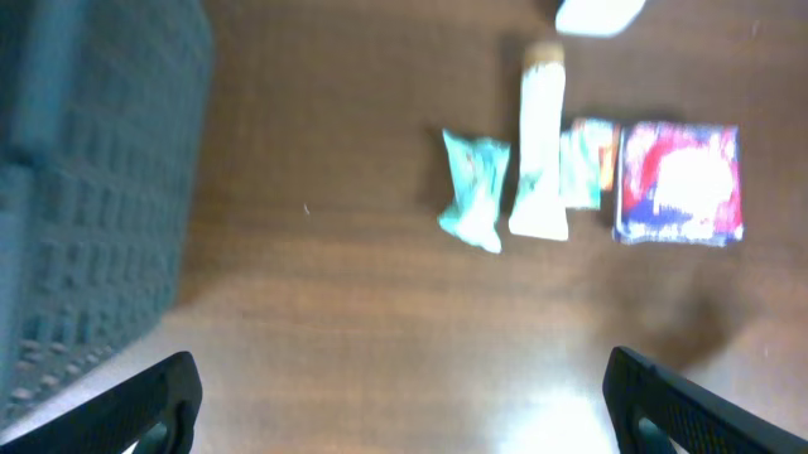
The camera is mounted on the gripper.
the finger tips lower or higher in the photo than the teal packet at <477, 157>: lower
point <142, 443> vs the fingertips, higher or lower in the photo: lower
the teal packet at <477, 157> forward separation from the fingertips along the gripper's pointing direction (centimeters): 35.3
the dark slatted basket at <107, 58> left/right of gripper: left
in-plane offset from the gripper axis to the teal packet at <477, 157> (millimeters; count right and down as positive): (+76, +52)
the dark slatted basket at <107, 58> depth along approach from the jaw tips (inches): 7.2
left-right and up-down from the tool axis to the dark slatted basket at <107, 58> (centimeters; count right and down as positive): (-17.2, -5.7)
